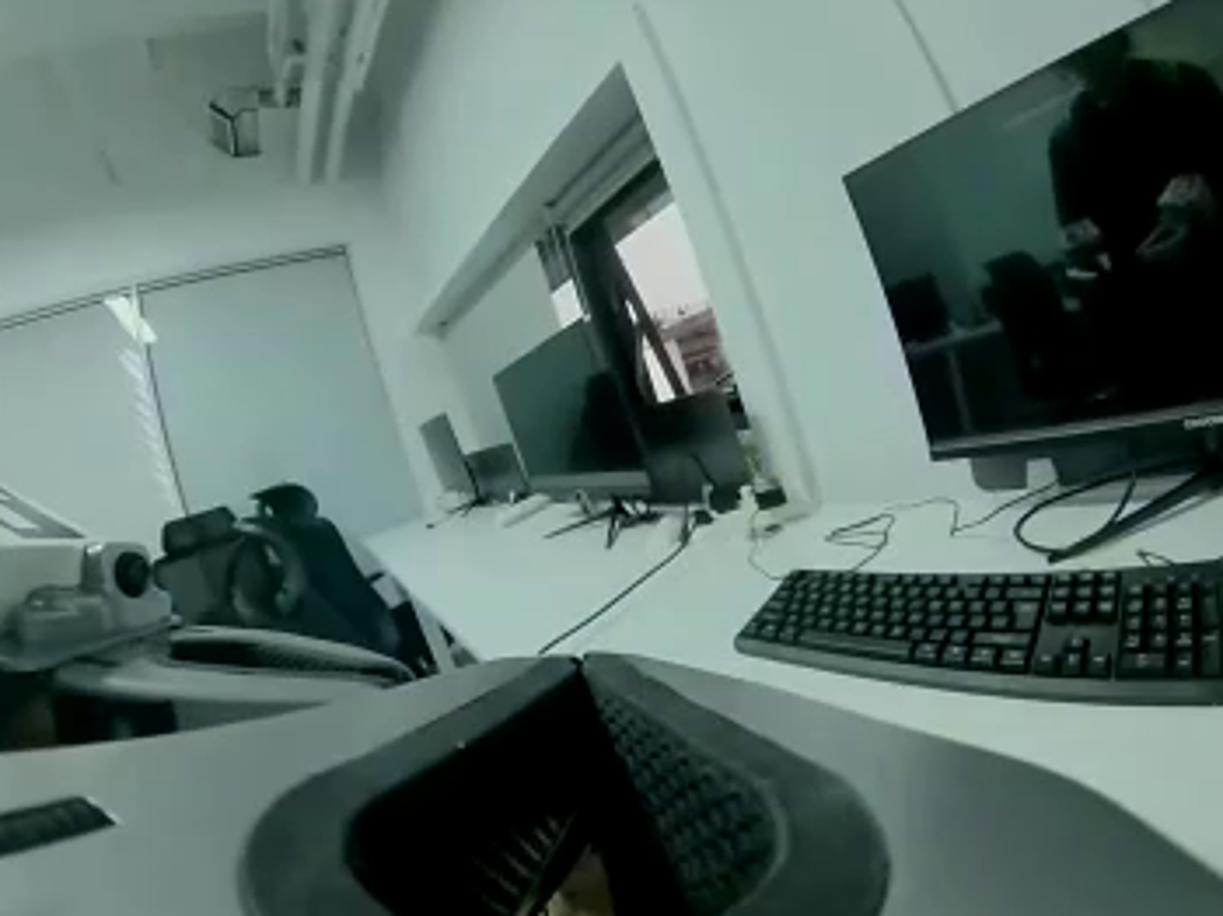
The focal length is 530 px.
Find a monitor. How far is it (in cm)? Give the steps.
Pixel: (571, 431)
Edges: (537, 348), (599, 496)
Size in pixels = sqrt((599 - 537)^2 + (496 - 348)^2) = 160 px
Physical size ≈ 37.3 cm
Distance = focal length * physical size / size in pixels = 530 * 37.3 / 160 = 123.6 cm
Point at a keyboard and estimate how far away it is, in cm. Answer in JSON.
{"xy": [868, 613], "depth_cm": 45.7}
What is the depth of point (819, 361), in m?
0.922
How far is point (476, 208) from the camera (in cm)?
193.0
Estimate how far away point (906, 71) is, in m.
0.648
